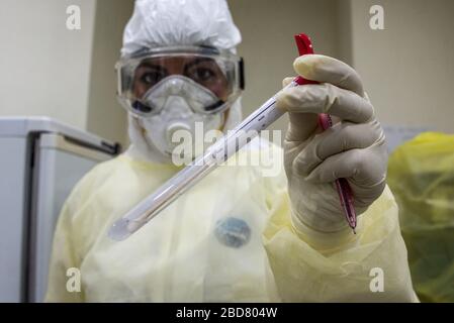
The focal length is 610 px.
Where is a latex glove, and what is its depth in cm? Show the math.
Position in the image: (332, 143)
Endpoints: (326, 57), (334, 230)
Span in the image = √((334 - 326)² + (230 - 57)²) = 173 px
Physical span ≈ 14.4 cm
Distance from the camera = focal length · physical span / span in the image = 610 · 14.4 / 173 = 50.8 cm
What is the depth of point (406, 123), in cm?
54.5
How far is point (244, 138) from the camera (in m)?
0.517
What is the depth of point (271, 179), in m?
0.721
